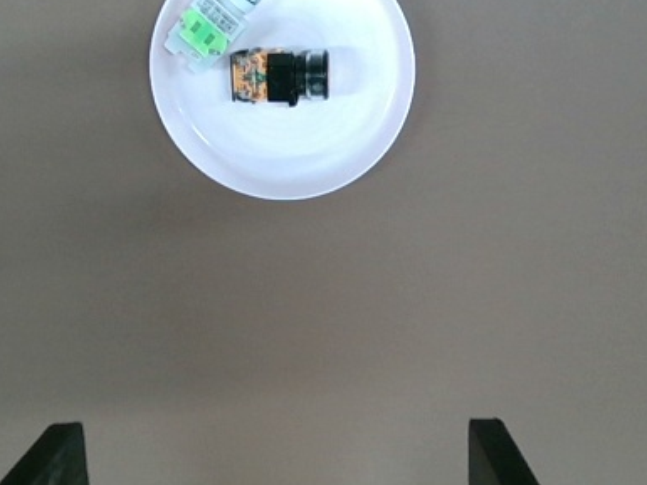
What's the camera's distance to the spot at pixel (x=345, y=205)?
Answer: The spot at pixel (x=345, y=205) sits about 50.0 cm away.
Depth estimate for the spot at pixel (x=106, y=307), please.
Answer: Roughly 53.8 cm from the viewpoint.
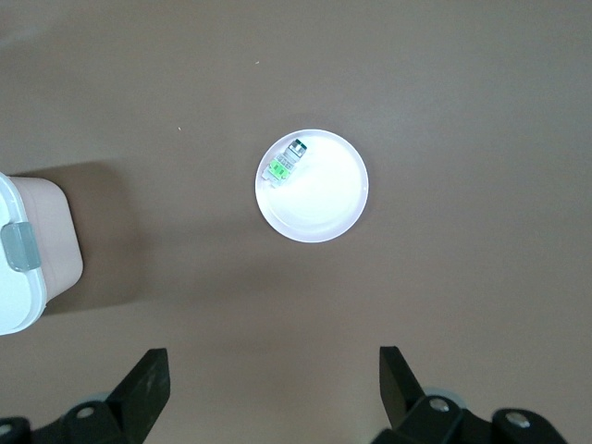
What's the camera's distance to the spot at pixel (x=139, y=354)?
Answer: The spot at pixel (x=139, y=354) sits about 66.0 cm away.
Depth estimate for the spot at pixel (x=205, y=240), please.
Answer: Roughly 62.2 cm from the viewpoint.
